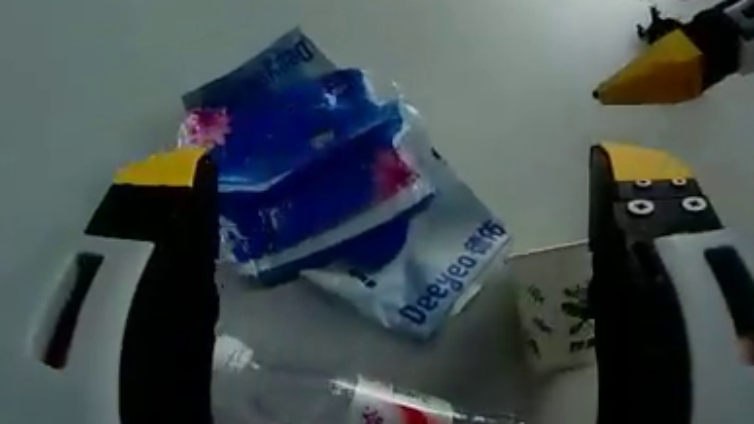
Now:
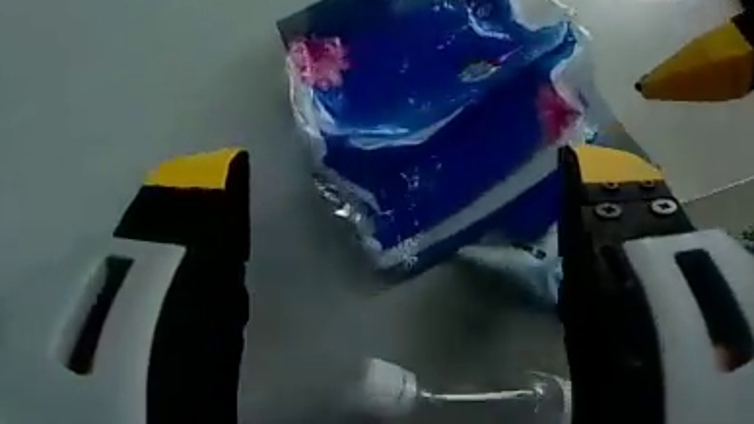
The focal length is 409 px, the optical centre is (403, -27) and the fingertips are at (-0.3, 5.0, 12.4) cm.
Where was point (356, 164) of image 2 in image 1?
[222, 203]
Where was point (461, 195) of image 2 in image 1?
[304, 231]
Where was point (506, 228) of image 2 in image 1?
[351, 258]
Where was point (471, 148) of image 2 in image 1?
[313, 197]
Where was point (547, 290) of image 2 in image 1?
[372, 313]
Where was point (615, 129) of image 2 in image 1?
[459, 189]
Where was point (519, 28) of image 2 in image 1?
[368, 104]
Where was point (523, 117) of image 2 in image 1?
[358, 177]
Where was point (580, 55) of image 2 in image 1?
[410, 130]
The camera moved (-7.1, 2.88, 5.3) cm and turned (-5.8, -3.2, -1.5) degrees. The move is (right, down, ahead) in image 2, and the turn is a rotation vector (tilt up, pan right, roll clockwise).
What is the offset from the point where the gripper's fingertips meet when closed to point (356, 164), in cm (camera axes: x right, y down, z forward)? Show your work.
Match in image 1: (222, 203)
Lens distortion: too large to triangulate
Depth by eye ≈ 13.5 cm
Right of the camera ≈ -1.7 cm
Down from the camera ≈ 6.9 cm
Offset = (right, down, depth) - fingertips = (-1.7, 6.9, 13.5) - (-0.3, 5.0, 12.4) = (-1.4, 1.9, 1.1) cm
Would closing now pinch that exact spot? no
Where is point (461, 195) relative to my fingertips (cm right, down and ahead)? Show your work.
Match in image 1: (304, 231)
Lens distortion: too large to triangulate
Depth by eye ≈ 15.0 cm
Right of the camera ≈ 2.4 cm
Down from the camera ≈ 9.2 cm
Offset = (right, down, depth) - fingertips = (2.4, 9.2, 15.0) - (-0.3, 5.0, 12.4) = (2.7, 4.2, 2.6) cm
Would closing now pinch that exact spot? no
